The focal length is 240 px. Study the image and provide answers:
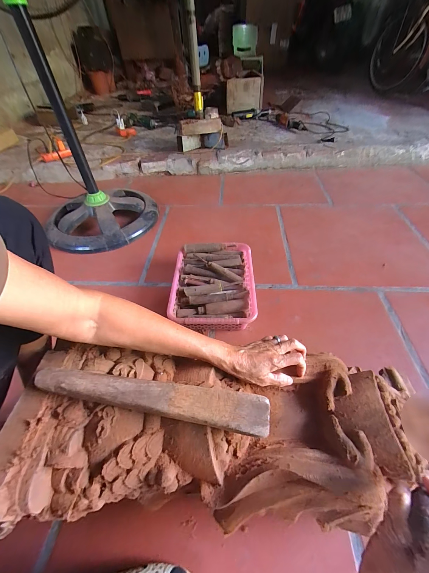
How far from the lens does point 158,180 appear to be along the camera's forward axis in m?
1.428

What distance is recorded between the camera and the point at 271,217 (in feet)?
3.522

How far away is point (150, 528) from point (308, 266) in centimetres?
79.4

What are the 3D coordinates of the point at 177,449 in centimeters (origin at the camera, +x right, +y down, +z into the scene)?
(-5.4, 23.4, 34.5)

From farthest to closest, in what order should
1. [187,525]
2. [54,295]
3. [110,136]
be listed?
[110,136] > [187,525] > [54,295]

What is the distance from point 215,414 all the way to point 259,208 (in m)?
1.022

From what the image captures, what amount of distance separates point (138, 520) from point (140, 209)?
39.91 inches

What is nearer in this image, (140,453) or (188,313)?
(140,453)

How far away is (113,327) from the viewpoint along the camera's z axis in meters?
0.347

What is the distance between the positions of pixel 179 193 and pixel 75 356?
1210mm

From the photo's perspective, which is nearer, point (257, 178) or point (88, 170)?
point (88, 170)

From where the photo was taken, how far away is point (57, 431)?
0.339m

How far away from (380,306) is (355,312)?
3.31 inches

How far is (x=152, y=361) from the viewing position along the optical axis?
42.1 centimetres

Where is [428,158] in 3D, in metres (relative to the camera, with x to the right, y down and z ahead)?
(1.196, -0.713, 1.343)

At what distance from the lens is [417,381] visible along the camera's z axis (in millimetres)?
548

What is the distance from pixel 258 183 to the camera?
1.296m

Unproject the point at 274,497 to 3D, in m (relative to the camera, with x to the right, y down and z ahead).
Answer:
(0.085, 0.299, 0.340)

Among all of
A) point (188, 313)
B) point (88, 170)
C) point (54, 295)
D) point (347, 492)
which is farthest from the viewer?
point (88, 170)

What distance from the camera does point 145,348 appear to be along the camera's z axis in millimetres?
374

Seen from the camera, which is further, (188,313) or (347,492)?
(188,313)

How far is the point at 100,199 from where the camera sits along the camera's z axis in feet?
3.380

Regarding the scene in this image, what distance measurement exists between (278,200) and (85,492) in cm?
126.2
